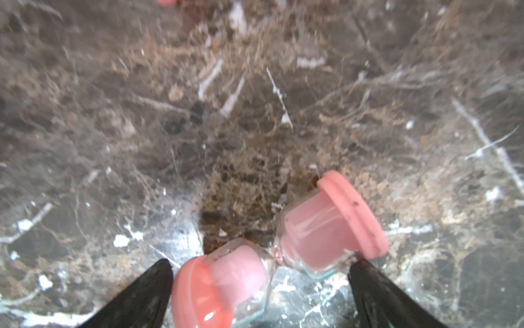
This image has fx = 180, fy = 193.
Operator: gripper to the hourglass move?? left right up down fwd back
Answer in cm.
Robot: 2.9 cm to the right, 2.7 cm up and 0.1 cm back
